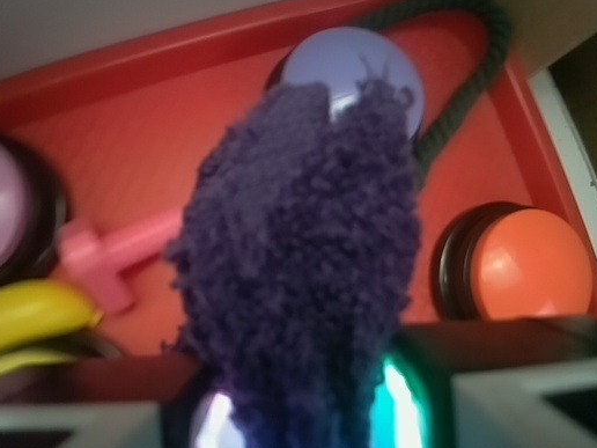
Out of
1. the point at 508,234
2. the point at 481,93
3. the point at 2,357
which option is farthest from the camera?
the point at 481,93

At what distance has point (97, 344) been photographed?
17.5 cm

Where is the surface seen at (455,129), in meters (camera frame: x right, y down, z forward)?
(0.089, -0.054, 0.215)

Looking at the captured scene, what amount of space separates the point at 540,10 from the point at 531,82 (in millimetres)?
57

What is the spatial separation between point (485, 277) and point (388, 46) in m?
0.12

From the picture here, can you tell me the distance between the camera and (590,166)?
0.25 m

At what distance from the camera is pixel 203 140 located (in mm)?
204

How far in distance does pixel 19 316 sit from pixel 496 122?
0.28 meters

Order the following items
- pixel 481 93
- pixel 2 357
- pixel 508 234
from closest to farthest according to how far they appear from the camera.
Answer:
pixel 2 357
pixel 508 234
pixel 481 93

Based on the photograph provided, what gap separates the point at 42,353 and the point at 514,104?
0.923 ft

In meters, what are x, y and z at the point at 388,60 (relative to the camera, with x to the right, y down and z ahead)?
(0.043, -0.080, 0.186)

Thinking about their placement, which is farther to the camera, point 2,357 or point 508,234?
point 508,234

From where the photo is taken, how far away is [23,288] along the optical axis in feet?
0.54

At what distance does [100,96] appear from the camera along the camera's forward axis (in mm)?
197

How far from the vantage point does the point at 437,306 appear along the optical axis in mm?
207

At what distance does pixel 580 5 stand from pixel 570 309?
0.501 feet

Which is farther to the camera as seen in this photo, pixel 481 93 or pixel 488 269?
pixel 481 93

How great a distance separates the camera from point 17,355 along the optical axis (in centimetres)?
15.4

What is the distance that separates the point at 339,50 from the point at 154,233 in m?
0.12

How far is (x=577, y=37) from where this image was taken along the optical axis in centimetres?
18.6

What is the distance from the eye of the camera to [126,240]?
0.17m

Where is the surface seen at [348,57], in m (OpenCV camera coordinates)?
(0.024, -0.079, 0.183)

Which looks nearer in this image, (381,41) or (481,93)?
(381,41)
